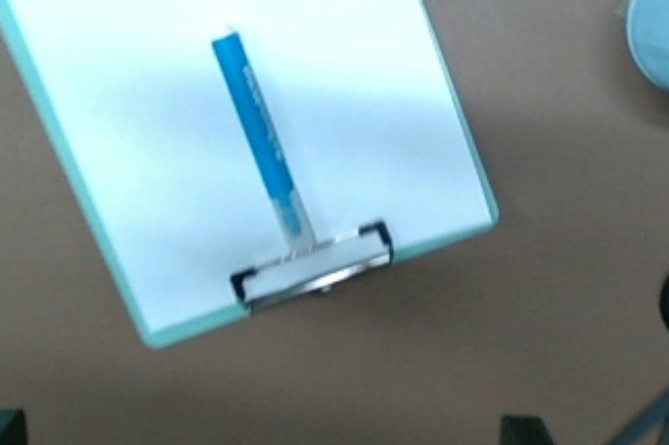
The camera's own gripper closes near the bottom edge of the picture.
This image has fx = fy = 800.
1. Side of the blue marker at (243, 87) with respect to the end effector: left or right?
left
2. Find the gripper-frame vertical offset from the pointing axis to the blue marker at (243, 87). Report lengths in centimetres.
5.8 up
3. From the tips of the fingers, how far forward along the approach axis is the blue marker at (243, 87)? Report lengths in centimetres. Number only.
27.8
